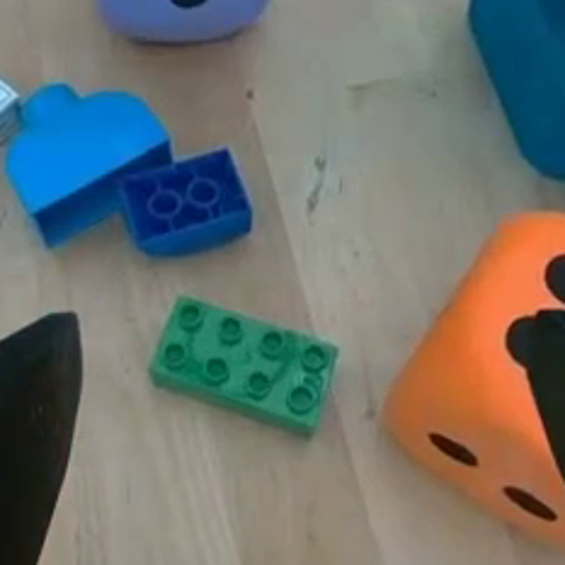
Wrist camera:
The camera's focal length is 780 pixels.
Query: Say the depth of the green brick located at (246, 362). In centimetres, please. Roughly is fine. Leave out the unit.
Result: 29
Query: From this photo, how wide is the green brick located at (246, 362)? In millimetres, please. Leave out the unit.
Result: 33
